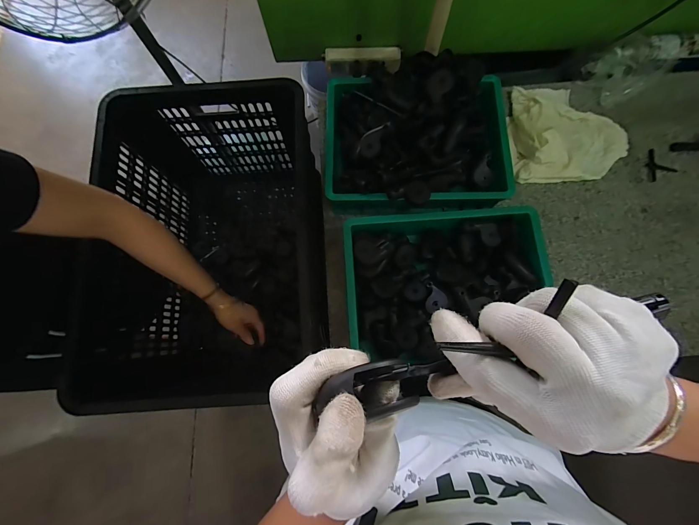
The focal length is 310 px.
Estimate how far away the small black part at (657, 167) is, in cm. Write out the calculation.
Opposite edges: (648, 150), (678, 171)
True size ≈ 7.7 cm
Apparent size = √((678 - 648)² + (171 - 150)²) = 37 px
Depth = focal length × true size / apparent size = 310 × 7.7 / 37 = 64.5 cm
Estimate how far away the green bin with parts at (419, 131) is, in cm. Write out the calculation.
Opposite edges: (325, 133), (507, 133)
True size ≈ 34.7 cm
Apparent size = 507 - 325 = 182 px
Depth = focal length × true size / apparent size = 310 × 34.7 / 182 = 59.1 cm
